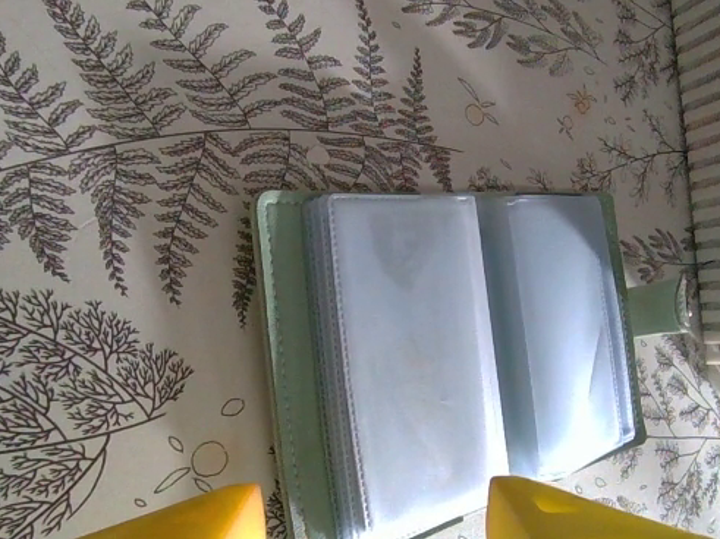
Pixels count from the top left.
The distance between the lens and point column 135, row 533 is 7.2 centimeters.
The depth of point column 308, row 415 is 14.8 centimeters.
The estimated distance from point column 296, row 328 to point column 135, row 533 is 8.0 centimeters.
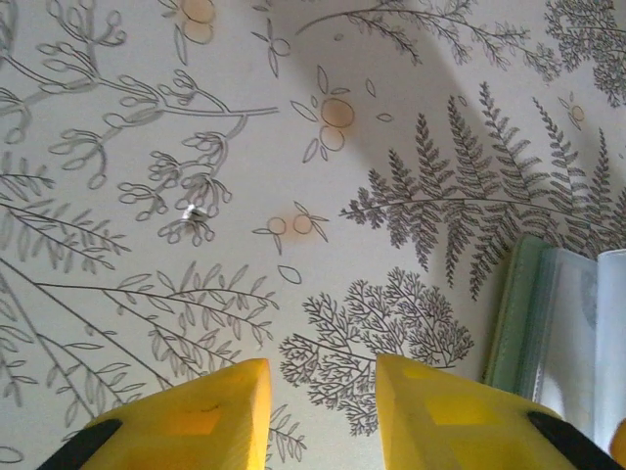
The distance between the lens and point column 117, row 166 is 11.4 centimeters.
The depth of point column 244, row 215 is 12.5 centimeters.
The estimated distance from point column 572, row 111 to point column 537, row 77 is 2.5 centimeters.
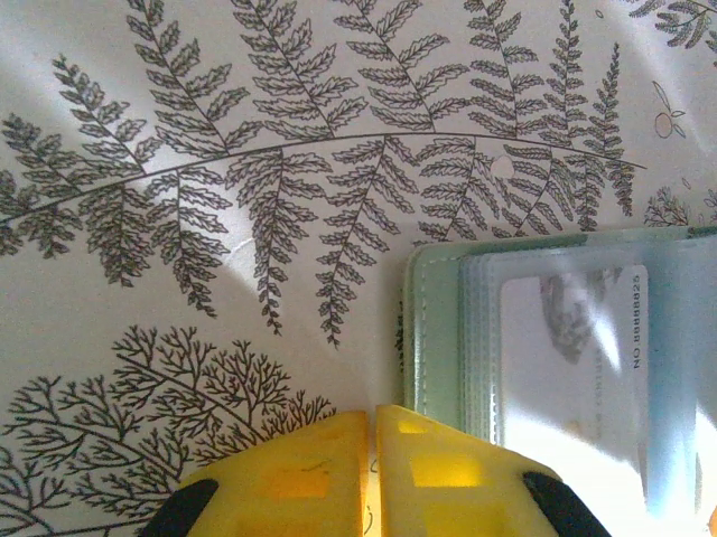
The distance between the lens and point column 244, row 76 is 8.1 centimeters.
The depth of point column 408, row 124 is 9.6 centimeters.
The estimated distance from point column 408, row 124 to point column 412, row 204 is 1.7 centimeters.
